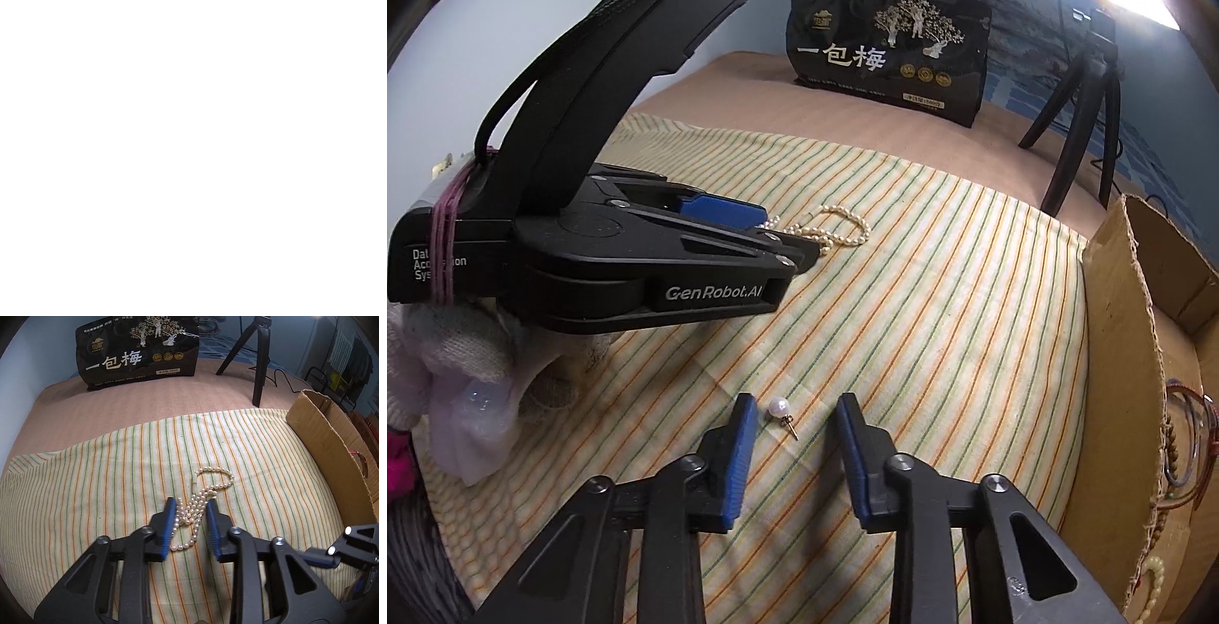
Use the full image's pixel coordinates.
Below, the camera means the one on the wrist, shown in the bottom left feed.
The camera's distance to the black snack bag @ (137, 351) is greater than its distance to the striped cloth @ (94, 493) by 7.6 centimeters.
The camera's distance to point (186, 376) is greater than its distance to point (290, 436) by 8.1 centimeters.
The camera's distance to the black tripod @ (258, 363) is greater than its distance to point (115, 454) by 4.6 centimeters.
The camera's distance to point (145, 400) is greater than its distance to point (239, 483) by 6.6 centimeters.
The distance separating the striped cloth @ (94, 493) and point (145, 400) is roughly 15.2 centimeters.
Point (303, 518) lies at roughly 11.3 centimeters from the camera.
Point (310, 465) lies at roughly 15.2 centimeters from the camera.
